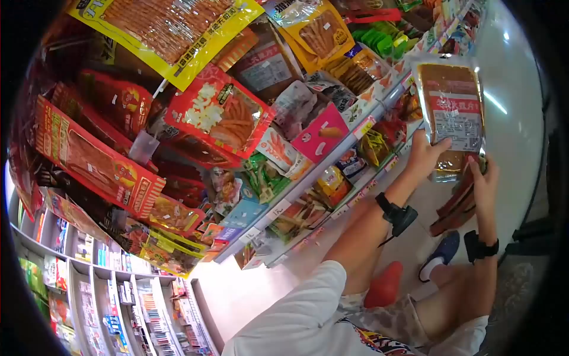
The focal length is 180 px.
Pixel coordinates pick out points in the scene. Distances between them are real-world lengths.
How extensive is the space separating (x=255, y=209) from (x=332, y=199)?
0.362 meters

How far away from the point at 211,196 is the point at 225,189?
0.092 meters

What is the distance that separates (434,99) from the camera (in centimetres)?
25.3

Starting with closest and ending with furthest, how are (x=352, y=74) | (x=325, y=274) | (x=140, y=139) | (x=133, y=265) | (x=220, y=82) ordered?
(x=140, y=139) < (x=325, y=274) < (x=220, y=82) < (x=352, y=74) < (x=133, y=265)

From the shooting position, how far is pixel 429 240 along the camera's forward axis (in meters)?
0.695

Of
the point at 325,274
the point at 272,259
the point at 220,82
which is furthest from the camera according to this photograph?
the point at 272,259

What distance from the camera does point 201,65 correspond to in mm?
225

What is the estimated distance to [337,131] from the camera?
19.46 inches

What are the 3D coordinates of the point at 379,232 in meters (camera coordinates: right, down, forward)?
(0.195, 0.117, 0.321)

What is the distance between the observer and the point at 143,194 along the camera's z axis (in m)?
0.294

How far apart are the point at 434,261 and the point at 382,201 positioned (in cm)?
65.0

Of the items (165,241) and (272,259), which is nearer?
(165,241)

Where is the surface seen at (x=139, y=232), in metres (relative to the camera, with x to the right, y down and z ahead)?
(-0.475, 0.190, 0.440)

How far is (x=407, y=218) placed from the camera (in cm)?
31.3

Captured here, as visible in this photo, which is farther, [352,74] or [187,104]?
[352,74]

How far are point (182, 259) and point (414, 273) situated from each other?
46.34 inches

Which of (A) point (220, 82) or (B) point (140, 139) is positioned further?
(A) point (220, 82)

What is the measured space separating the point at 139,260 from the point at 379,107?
7.015 ft

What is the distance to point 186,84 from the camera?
0.228 m

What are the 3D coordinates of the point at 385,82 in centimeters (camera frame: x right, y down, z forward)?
(32.4, -29.2, 45.7)

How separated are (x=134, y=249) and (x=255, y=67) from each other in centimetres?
72.8

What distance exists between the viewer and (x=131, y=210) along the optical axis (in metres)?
0.322

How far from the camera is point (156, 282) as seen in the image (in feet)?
3.823
